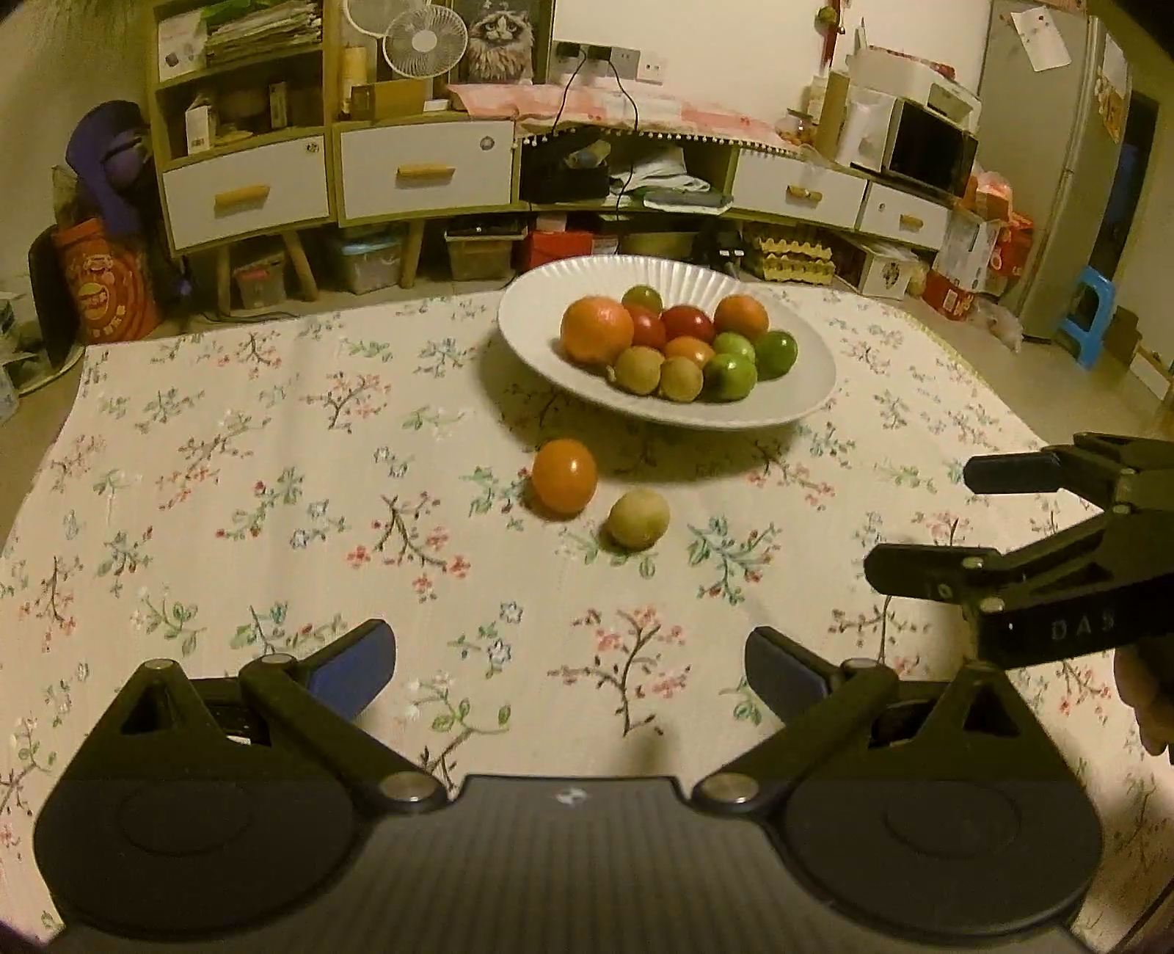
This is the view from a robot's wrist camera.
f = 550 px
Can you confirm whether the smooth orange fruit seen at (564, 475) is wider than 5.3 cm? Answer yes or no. no
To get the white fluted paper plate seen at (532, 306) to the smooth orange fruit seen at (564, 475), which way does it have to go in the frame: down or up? down
